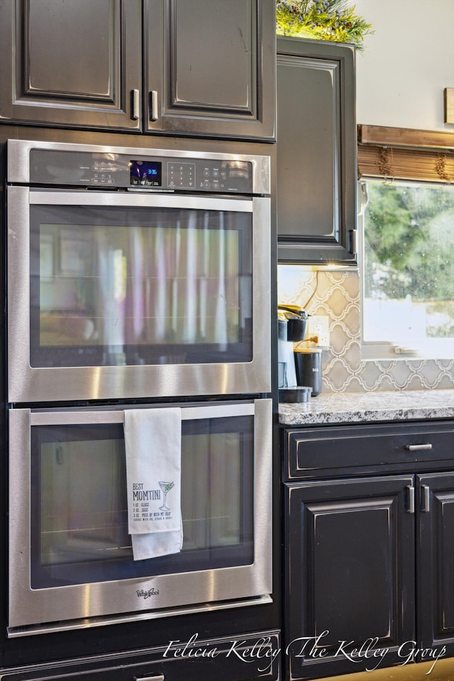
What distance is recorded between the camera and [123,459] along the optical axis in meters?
1.79

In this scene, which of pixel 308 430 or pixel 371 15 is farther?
pixel 371 15

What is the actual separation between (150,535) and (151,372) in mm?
471

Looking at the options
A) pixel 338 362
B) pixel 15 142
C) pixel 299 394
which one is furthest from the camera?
pixel 338 362

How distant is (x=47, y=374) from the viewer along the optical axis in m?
1.73

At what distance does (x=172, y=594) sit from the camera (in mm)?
1820

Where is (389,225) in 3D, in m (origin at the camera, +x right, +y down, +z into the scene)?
(0.76, -0.54, 2.88)

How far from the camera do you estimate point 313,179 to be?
2260 millimetres

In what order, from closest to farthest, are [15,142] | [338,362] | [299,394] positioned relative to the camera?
[15,142] → [299,394] → [338,362]

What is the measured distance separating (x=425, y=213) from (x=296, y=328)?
1.08 metres

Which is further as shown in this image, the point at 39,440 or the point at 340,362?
the point at 340,362

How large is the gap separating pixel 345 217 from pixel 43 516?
4.83 ft

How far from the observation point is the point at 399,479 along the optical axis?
6.66ft

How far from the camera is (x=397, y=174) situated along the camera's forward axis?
109 inches

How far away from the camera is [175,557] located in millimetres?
1832

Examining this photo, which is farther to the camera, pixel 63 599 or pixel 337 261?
pixel 337 261

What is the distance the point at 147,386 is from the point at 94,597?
0.62 metres

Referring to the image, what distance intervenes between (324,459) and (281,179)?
3.30 ft

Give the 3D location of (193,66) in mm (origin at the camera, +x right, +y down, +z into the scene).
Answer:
(-103, -835, 1871)

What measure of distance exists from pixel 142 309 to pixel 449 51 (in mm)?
2048

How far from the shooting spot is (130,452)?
5.77 ft

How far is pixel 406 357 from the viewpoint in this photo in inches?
112

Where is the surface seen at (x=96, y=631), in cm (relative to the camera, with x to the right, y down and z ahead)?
(-37, 84, 177)
